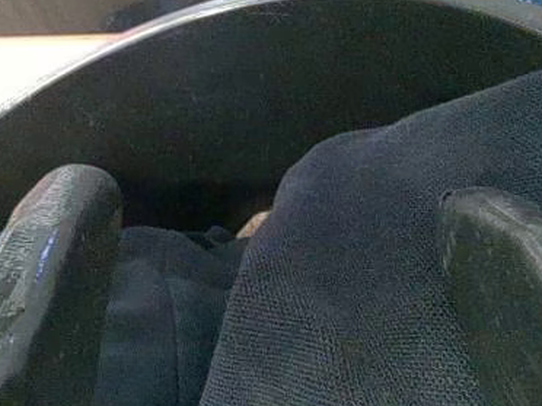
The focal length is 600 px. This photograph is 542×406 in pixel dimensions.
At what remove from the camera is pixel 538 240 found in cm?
8.0

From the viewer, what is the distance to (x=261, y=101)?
281 mm

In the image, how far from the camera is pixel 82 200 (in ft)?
0.279

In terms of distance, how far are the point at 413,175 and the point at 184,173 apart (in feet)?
0.632

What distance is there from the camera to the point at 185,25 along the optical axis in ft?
0.826

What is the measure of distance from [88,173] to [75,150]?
19.6 centimetres

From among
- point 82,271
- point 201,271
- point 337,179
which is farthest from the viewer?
point 201,271

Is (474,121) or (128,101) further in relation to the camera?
(128,101)

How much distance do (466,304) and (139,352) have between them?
0.335 ft

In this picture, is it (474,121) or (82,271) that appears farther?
(474,121)

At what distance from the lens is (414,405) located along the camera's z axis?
100 millimetres

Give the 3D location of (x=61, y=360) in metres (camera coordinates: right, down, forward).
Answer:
(-0.024, 0.018, 0.069)

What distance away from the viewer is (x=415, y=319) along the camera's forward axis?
109mm

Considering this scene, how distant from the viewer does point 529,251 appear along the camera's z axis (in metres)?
0.079

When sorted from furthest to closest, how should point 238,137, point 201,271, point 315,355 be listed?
point 238,137
point 201,271
point 315,355

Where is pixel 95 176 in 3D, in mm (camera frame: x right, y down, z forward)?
(-28, -4, 95)

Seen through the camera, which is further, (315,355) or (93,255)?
(315,355)

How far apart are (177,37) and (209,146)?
0.212 feet

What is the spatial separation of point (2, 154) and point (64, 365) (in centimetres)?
21.5

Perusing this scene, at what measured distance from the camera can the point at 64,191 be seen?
0.282 ft

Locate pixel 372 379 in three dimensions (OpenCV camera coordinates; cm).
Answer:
(1.7, 3.0, 10.7)

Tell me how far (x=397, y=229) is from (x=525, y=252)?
0.048m

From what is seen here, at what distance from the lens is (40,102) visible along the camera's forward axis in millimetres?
257
